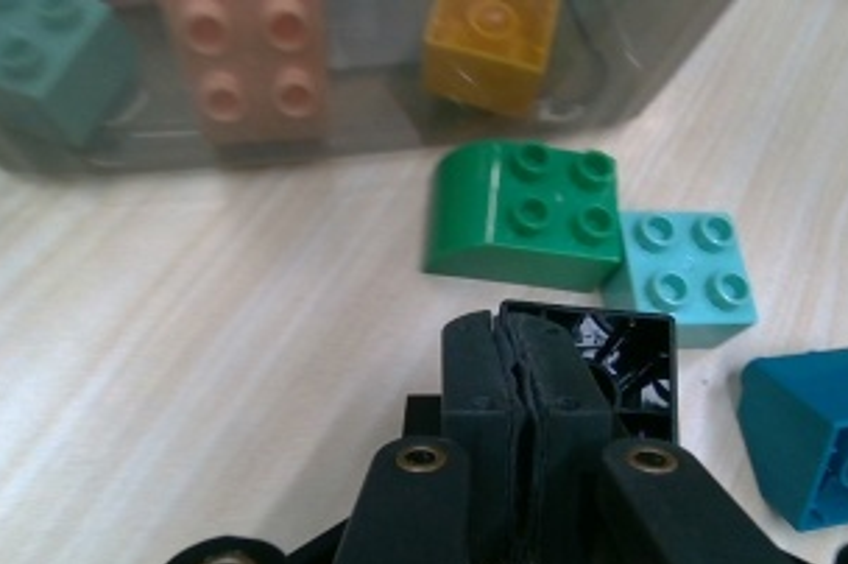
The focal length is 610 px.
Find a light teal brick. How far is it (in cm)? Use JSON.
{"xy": [679, 277], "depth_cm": 14.7}
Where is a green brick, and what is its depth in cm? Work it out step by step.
Pixel: (528, 210)
Edges: (430, 201), (621, 225)
Apparent size = sqrt((621 - 430)**2 + (225 - 201)**2) = 193 px
Actual size ~ 5.1 cm
Distance from the camera = focal length * actual size / apparent size = 610 * 5.1 / 193 = 16.1 cm
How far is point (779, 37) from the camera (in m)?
0.216
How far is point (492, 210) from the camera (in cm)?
15.2
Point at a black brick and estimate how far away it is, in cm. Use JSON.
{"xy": [629, 347], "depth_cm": 12.2}
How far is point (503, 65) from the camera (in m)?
0.145
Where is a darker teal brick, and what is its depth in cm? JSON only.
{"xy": [841, 431], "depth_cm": 13.8}
